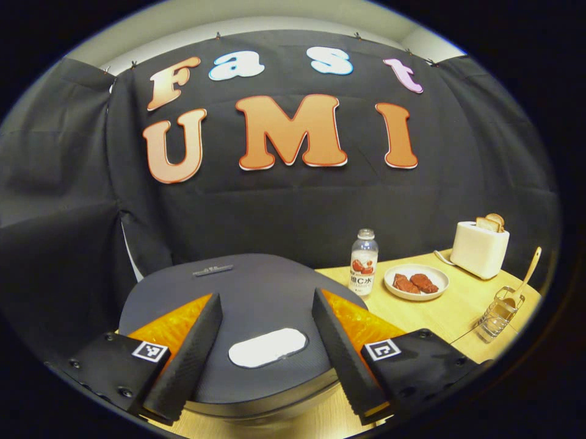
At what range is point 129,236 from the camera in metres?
0.686

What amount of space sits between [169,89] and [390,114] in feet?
3.012

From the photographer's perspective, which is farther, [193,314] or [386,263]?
[386,263]

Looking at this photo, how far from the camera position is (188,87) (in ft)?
1.764

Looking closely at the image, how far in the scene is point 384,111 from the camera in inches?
22.38

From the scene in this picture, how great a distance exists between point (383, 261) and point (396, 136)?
537 millimetres

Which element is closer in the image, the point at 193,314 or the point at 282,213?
the point at 193,314

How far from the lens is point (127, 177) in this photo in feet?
2.076

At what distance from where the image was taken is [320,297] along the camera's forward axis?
5.26 inches

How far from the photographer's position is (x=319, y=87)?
0.561m

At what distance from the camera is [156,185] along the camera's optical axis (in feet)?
2.142

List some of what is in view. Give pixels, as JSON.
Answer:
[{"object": "dark grey rice cooker", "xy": [264, 287]}, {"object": "white oval button", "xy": [267, 348]}]

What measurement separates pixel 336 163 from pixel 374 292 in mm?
462

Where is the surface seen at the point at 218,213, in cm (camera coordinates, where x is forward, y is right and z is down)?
(64.3, -25.9, -2.6)

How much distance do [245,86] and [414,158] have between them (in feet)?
2.300

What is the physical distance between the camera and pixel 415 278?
46.6cm

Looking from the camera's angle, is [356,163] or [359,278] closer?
[359,278]

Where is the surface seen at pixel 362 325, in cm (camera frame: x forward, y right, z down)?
(9.9, 4.6, 7.3)
